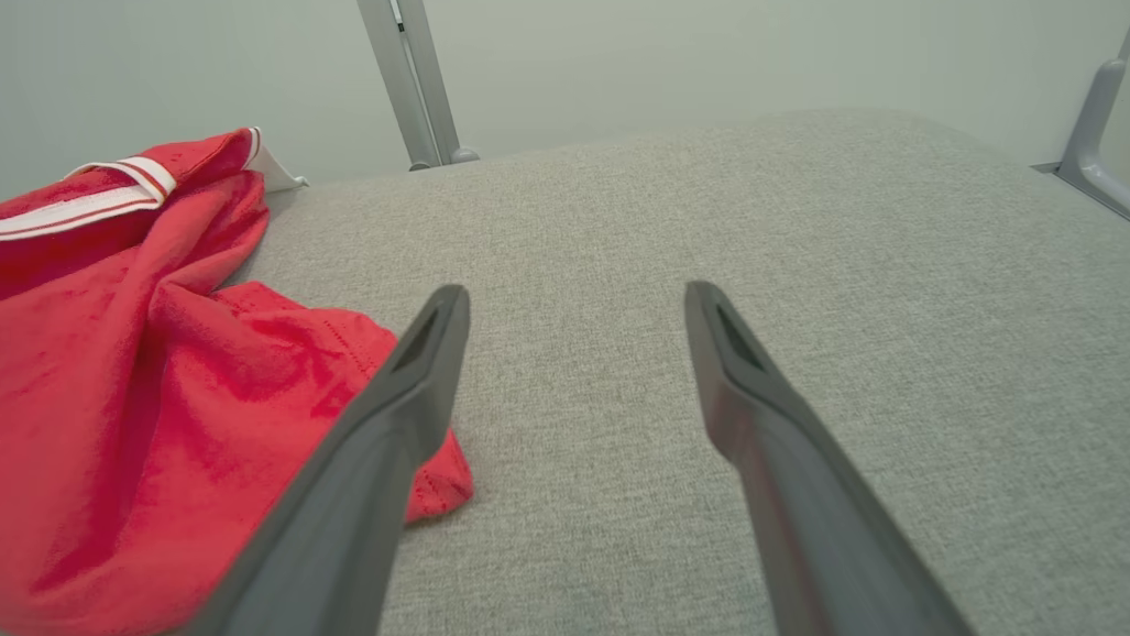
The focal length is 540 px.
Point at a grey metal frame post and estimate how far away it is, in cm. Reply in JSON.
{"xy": [403, 42], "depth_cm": 67.5}
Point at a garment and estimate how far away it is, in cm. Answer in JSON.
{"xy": [99, 403], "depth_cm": 19.7}
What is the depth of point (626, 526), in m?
0.171
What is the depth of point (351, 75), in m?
0.684
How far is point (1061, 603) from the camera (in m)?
0.138
